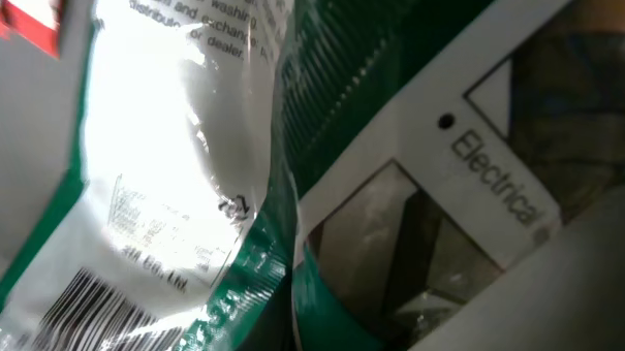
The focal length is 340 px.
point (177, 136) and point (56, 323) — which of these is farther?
point (56, 323)

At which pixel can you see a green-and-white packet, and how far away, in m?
[154,194], 0.122 m

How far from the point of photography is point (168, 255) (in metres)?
0.132

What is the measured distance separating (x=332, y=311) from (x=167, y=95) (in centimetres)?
8.3

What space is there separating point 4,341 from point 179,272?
0.266 ft

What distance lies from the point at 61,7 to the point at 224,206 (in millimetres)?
74

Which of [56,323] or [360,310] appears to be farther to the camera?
[56,323]

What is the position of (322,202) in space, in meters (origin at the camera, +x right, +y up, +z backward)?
(0.002, -0.006, -0.076)

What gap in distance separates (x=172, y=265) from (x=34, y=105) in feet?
0.236

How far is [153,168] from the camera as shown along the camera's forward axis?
0.118 metres

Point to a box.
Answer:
[473,164]

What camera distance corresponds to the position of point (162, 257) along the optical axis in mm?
132

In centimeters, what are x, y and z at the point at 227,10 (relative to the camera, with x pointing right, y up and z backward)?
(-2.5, 4.8, -9.7)

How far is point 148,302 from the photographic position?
139 mm

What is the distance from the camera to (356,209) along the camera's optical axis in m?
0.072

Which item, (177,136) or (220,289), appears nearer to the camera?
(177,136)

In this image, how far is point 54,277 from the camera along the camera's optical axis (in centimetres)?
13.6

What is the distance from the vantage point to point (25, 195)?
0.112 meters

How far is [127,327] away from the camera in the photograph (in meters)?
0.140
